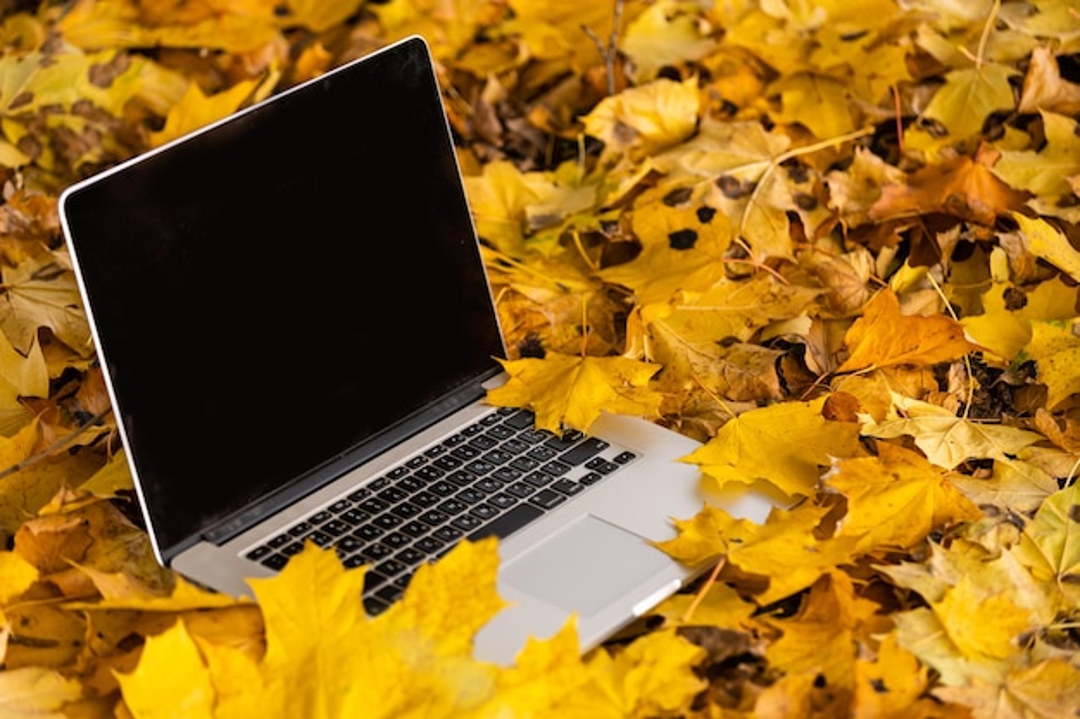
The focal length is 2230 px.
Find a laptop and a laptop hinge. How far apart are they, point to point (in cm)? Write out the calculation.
Laptop: pixel (351, 368), depth ≈ 125.4 cm
Laptop hinge: pixel (344, 462), depth ≈ 124.8 cm
Gap in the image plane ≈ 5.3 cm
Depth gap = 125.4 - 124.8 = 0.6 cm
Distance = √(gap in the image plane² + depth gap²) = √(5.3² + 0.6²) = 5.3 cm
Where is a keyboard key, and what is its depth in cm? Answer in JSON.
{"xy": [508, 523], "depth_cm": 120.7}
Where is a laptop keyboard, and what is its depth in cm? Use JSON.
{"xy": [447, 499], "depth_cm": 122.4}
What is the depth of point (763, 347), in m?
1.377
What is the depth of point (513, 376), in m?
1.314
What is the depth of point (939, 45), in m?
1.600
